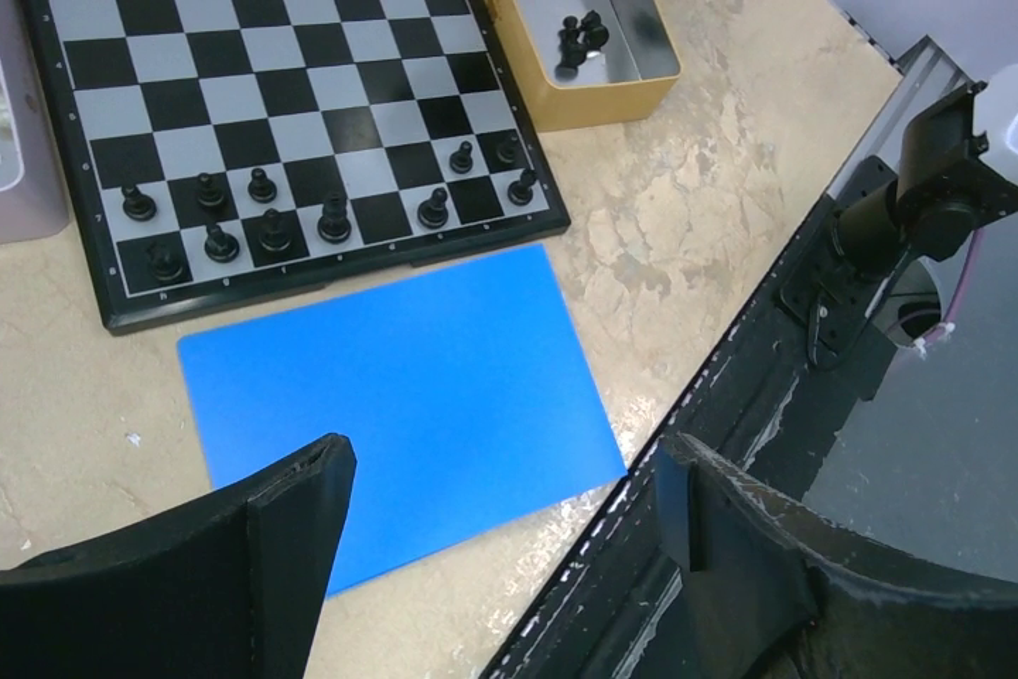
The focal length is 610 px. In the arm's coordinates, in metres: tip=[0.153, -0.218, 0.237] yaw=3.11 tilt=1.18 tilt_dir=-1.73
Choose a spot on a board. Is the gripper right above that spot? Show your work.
Board: pixel (332, 92)
Spot straight below the gripper: (415, 509)
Offset right in the picture ≈ -0.072 m
Offset up in the picture ≈ 0.255 m
Picture right, in the arm's axes = (cos(yaw), sin(yaw)) = (cos(3.11), sin(3.11)) = (-1.000, 0.032)
Picture up, in the arm's axes = (-sin(yaw), cos(yaw)) = (-0.032, -1.000)
Move = offset right * picture right + offset up * picture up = -0.072 * (-1.000, 0.032) + 0.255 * (-0.032, -1.000) = (0.064, -0.257) m
Goal = tip + move = (0.153, -0.218) + (0.064, -0.257) = (0.217, -0.475) m
Length of the move = sqrt(0.064^2 + (-0.257)^2) = 0.265 m
Lined up (within 0.02 m)? 0.265 >= 0.02, so no
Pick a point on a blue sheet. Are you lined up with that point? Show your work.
Blue sheet: pixel (427, 367)
Spot straight below the gripper: (415, 509)
Offset right in the picture ≈ 0.001 m
Offset up in the picture ≈ 0.083 m
Picture right, in the arm's axes = (cos(yaw), sin(yaw)) = (cos(3.11), sin(3.11)) = (-1.000, 0.032)
Picture up, in the arm's axes = (-sin(yaw), cos(yaw)) = (-0.032, -1.000)
Move = offset right * picture right + offset up * picture up = 0.001 * (-1.000, 0.032) + 0.083 * (-0.032, -1.000) = (-0.004, -0.083) m
Goal = tip + move = (0.153, -0.218) + (-0.004, -0.083) = (0.149, -0.301) m
Length of the move = sqrt((-0.004)^2 + (-0.083)^2) = 0.083 m
Lined up (within 0.02 m)? 0.083 >= 0.02, so no
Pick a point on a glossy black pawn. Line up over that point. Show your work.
Glossy black pawn: pixel (136, 204)
Spot straight below the gripper: (415, 509)
Offset right in the picture ≈ -0.161 m
Offset up in the picture ≈ 0.152 m
Picture right, in the arm's axes = (cos(yaw), sin(yaw)) = (cos(3.11), sin(3.11)) = (-1.000, 0.032)
Picture up, in the arm's axes = (-sin(yaw), cos(yaw)) = (-0.032, -1.000)
Move = offset right * picture right + offset up * picture up = -0.161 * (-1.000, 0.032) + 0.152 * (-0.032, -1.000) = (0.156, -0.157) m
Goal = tip + move = (0.153, -0.218) + (0.156, -0.157) = (0.309, -0.375) m
Length of the move = sqrt(0.156^2 + (-0.157)^2) = 0.221 m
Lined up already (within 0.02 m)? 0.221 >= 0.02, so no
